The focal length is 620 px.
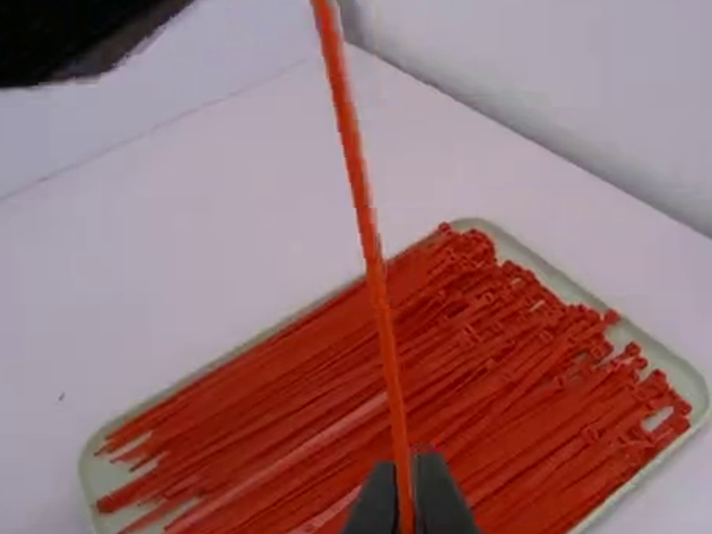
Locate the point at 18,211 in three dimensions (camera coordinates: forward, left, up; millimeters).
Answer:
(710, 372, 61)

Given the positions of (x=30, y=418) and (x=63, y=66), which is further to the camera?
(x=30, y=418)

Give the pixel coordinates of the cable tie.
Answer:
(358, 181)

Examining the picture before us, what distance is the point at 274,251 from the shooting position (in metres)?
0.578

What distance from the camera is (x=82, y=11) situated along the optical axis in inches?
3.69

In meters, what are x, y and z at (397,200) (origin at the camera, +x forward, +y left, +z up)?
(0.602, -0.041, 0.064)

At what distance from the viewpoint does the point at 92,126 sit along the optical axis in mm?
748

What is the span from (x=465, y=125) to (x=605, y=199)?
0.190 metres

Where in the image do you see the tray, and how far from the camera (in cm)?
[695, 402], 38.7 cm

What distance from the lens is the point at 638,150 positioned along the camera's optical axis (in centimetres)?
54.0

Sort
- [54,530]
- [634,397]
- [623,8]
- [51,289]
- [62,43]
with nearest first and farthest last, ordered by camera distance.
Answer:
[62,43] → [634,397] → [54,530] → [623,8] → [51,289]

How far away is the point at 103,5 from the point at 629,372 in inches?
15.69

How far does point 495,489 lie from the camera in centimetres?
37.1

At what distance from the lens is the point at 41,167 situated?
741 mm

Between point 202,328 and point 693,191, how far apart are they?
0.434 meters

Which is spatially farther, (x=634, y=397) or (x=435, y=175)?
(x=435, y=175)

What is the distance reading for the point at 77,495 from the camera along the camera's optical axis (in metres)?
0.436

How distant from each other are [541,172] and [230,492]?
1.315 ft

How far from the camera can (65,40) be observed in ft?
0.315
